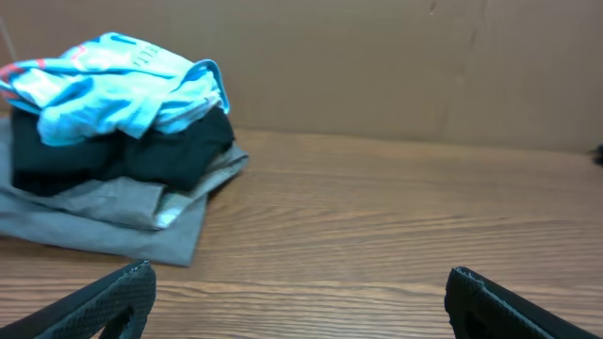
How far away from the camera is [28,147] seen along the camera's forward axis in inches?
10.65

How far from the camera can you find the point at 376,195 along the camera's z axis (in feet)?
1.488

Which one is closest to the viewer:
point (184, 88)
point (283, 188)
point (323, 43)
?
point (184, 88)

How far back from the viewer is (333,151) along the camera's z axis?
22.40 inches

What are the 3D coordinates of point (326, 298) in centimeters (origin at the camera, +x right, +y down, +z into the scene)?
(2.2, 12.2, 28.9)

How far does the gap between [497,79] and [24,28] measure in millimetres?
858

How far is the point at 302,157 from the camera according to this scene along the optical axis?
1.749 feet

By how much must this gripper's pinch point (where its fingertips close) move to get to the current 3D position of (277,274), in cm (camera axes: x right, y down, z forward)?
(-2.5, 7.1, 21.3)

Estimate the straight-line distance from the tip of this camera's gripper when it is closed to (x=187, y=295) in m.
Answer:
0.222

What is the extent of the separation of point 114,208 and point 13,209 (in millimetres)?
86

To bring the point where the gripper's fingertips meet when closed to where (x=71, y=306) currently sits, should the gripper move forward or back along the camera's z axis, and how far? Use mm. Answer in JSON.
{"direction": "back", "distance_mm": 31}

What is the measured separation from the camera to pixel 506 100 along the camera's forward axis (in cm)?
63.9

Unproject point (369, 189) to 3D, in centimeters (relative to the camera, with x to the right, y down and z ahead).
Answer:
(10.1, 3.0, 46.5)

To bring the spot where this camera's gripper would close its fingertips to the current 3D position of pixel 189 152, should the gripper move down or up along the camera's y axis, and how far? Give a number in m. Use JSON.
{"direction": "up", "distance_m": 0.053}

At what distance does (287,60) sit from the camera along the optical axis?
21.88 inches

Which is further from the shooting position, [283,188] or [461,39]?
[461,39]

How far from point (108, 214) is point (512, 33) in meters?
0.709

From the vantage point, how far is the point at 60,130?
0.902 feet

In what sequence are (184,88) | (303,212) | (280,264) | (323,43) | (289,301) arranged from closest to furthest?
1. (289,301)
2. (280,264)
3. (184,88)
4. (303,212)
5. (323,43)

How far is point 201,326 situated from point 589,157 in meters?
0.861

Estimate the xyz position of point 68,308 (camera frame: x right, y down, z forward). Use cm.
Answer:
(-4.9, 2.9, 6.3)

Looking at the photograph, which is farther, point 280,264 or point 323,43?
point 323,43

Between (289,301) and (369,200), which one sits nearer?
(289,301)

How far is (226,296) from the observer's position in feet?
0.917

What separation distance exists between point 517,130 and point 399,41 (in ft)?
1.179

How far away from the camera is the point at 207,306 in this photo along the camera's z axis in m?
0.268

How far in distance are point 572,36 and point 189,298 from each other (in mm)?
787
